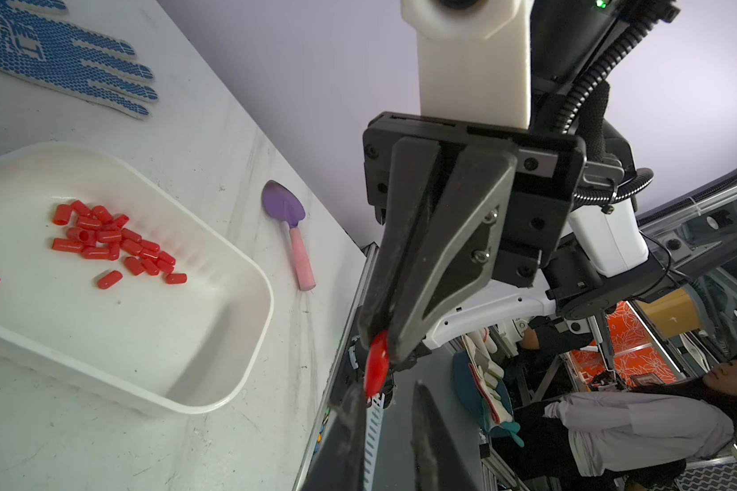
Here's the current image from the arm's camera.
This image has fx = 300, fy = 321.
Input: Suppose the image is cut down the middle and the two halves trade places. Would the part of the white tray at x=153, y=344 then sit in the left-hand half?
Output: no
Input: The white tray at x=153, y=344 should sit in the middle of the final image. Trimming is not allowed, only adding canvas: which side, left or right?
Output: left
